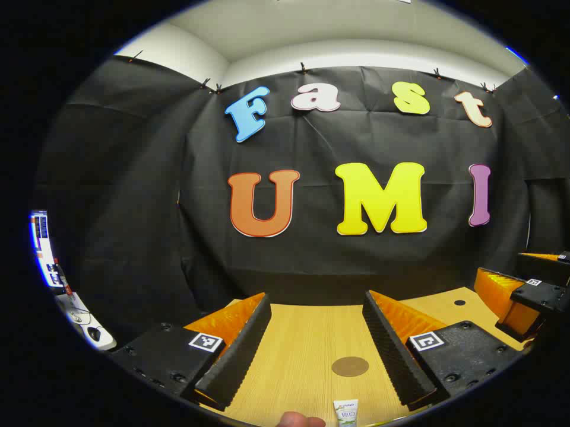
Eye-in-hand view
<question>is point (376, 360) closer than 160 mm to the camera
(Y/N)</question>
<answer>N</answer>
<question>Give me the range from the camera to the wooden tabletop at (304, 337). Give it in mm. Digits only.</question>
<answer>444</answer>
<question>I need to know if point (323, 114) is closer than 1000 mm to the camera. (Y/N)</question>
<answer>Y</answer>
